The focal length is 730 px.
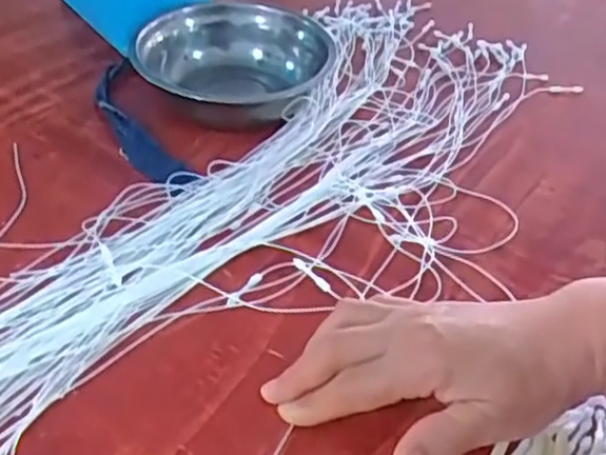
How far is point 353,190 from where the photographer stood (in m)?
0.526

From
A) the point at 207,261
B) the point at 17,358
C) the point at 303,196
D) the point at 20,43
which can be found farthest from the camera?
the point at 20,43

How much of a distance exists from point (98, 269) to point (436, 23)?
46.0cm

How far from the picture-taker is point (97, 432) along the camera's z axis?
0.383 meters

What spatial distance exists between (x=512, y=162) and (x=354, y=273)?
0.190 m

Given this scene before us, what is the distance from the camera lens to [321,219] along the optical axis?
19.95 inches

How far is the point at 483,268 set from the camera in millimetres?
483

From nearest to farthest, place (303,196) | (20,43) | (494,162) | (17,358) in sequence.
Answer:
(17,358) < (303,196) < (494,162) < (20,43)

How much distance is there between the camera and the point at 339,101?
0.607m

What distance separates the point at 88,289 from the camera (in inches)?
17.49

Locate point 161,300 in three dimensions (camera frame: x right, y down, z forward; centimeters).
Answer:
(-8.4, 4.4, 44.2)

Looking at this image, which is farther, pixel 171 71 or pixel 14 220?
pixel 171 71

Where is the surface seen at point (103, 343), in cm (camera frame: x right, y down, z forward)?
(-11.1, 6.5, 41.7)

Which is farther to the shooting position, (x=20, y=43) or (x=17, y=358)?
(x=20, y=43)

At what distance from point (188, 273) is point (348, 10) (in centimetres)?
42.1

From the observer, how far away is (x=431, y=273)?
1.532 ft

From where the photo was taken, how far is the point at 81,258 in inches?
18.15

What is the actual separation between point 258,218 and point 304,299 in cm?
8.1

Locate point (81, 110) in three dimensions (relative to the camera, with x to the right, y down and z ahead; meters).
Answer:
(-0.178, -0.095, 0.597)

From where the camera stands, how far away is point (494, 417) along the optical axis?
34.1 centimetres

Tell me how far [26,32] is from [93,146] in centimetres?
20.0

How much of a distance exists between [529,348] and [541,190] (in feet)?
0.785

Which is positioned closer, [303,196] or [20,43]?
[303,196]
